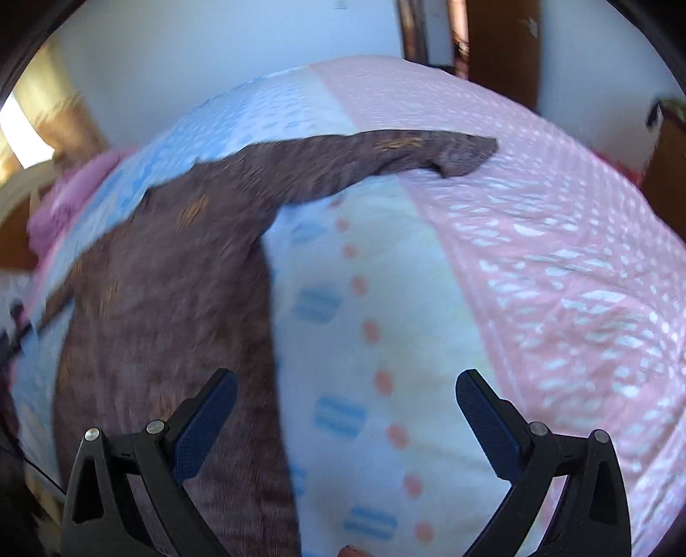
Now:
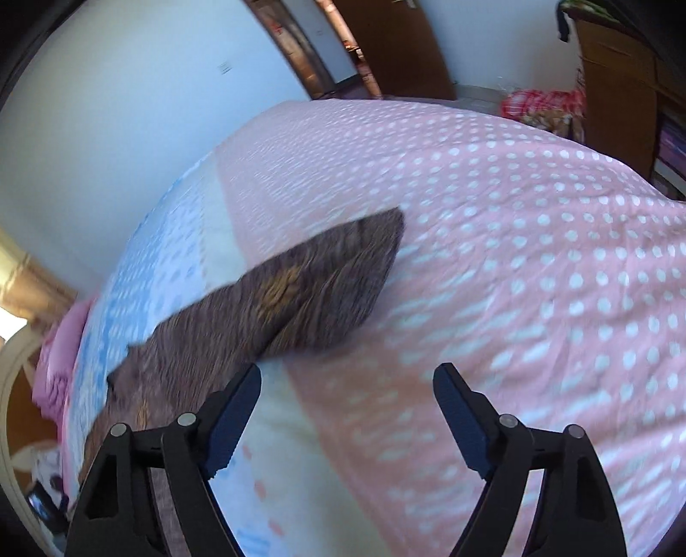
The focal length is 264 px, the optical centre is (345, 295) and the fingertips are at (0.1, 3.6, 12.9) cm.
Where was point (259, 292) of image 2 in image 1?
[381, 141]
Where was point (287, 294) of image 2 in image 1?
[412, 145]
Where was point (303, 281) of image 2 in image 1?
[426, 144]
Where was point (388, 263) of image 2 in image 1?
[488, 156]
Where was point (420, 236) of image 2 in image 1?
[507, 157]
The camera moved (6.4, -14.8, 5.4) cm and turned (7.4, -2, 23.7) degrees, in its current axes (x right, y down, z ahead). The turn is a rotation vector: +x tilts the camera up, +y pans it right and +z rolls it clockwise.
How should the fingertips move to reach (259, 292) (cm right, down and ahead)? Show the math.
Match in image 1: (381, 141)
Lens distortion: too large to triangulate
Depth ≈ 24.9 cm
Right of the camera ≈ -8.5 cm
Down from the camera ≈ -0.3 cm
Offset = (right, down, depth) - fingertips = (-8.5, -0.3, 24.9) - (0.1, 3.6, 12.9) = (-8.6, -3.9, 12.0) cm
Would the fingertips close on that exact spot? no
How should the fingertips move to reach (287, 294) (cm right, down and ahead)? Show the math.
Match in image 1: (412, 145)
Lens distortion: too large to triangulate
Depth ≈ 21.9 cm
Right of the camera ≈ -5.0 cm
Down from the camera ≈ 0.0 cm
Offset = (right, down, depth) - fingertips = (-5.0, 0.0, 21.9) - (0.1, 3.6, 12.9) = (-5.1, -3.6, 9.0) cm
Would the fingertips close on that exact spot? no
